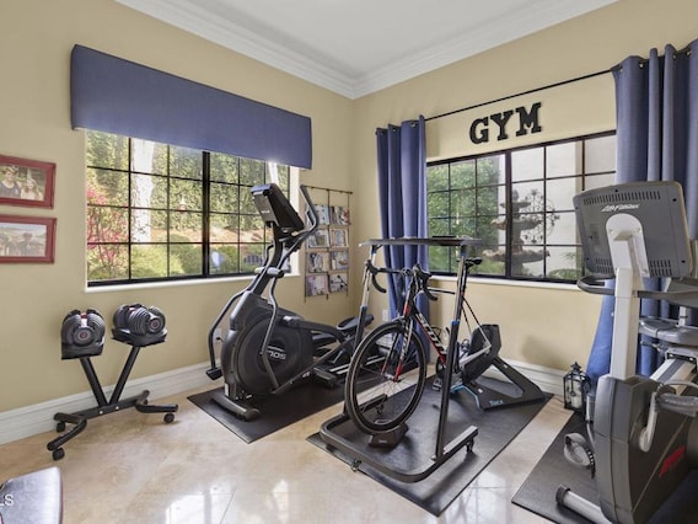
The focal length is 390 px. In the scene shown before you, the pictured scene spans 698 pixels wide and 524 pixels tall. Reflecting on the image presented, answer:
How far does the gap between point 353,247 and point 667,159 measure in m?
2.85

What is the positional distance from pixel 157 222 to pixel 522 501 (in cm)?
307

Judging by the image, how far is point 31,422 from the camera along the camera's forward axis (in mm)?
2452

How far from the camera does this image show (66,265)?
8.49 feet

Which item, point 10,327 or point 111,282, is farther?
point 111,282

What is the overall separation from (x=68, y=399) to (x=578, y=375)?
11.4ft

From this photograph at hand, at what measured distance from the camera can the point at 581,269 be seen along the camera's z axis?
3.04m

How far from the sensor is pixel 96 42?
8.63 ft

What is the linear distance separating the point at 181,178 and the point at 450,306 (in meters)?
2.63

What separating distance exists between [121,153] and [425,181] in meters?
2.56

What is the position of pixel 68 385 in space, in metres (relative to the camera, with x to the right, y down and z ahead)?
(-1.87, 0.82, 2.62)

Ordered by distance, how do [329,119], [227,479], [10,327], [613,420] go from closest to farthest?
[613,420] → [227,479] → [10,327] → [329,119]

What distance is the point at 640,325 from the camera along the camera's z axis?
2.25m

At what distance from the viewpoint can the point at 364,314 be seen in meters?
2.52

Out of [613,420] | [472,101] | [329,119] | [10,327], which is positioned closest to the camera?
[613,420]

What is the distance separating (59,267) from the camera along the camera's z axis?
101 inches

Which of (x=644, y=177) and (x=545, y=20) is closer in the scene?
(x=644, y=177)

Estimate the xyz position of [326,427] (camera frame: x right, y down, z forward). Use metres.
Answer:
(-0.13, 0.98, 2.30)

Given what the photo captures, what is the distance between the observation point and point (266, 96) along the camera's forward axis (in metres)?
3.60

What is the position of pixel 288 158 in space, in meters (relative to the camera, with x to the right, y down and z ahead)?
(-0.58, -0.99, 3.73)

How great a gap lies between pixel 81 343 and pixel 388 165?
295 centimetres

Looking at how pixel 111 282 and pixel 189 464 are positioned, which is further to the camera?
pixel 111 282

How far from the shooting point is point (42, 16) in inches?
95.8
